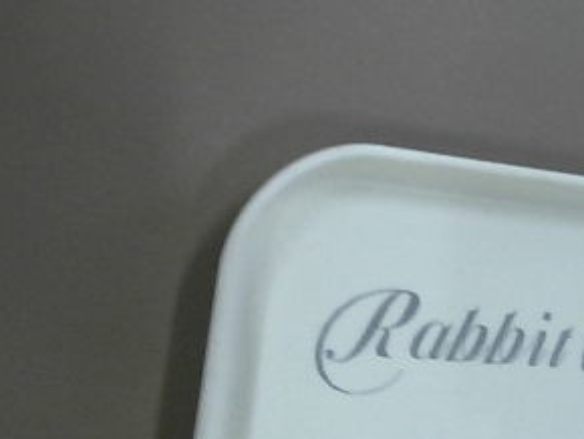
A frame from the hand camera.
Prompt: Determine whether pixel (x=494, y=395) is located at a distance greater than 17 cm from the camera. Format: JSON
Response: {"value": true}

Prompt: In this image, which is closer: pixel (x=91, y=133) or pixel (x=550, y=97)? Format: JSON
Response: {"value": "pixel (x=91, y=133)"}

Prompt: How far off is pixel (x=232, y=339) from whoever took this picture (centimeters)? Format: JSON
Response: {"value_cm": 22.5}

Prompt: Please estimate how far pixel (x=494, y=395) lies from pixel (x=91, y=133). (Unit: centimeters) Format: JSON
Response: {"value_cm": 12.4}

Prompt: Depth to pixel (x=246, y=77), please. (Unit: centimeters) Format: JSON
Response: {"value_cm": 22.9}

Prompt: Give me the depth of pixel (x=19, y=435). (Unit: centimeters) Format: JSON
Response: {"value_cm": 21.7}

